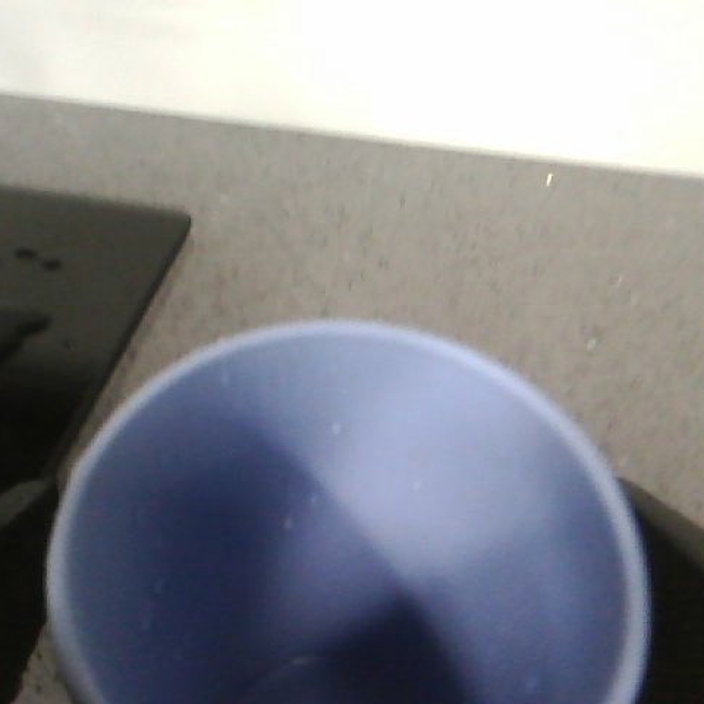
For the fingers to point straight at the light blue cup at (x=349, y=514), how much horizontal and vertical travel is needed?
0.1 in to the right; 0.0 in up
